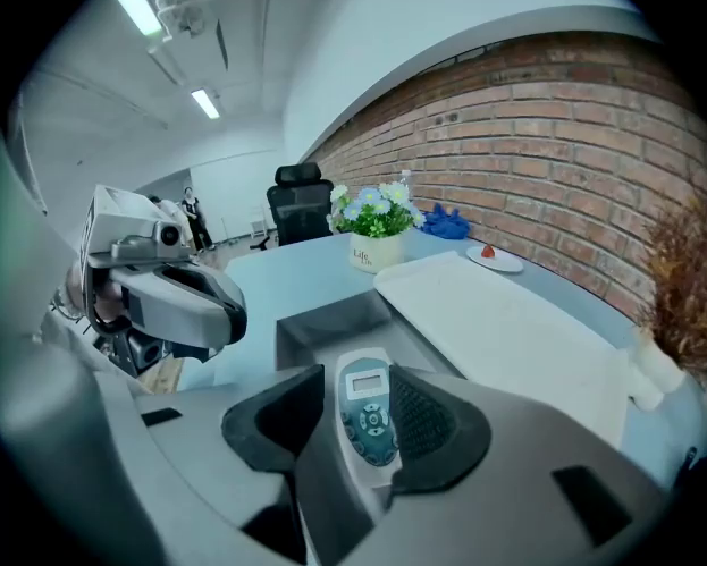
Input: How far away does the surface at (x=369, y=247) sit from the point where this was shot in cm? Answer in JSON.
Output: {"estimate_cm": 33.5}
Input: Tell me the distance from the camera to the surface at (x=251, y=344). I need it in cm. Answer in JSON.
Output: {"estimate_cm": 21.5}
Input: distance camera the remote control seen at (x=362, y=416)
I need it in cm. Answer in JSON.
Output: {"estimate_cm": 10.9}
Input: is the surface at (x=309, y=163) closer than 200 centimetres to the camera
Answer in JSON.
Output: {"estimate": true}
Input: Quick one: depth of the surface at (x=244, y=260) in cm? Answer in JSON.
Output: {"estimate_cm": 51.2}
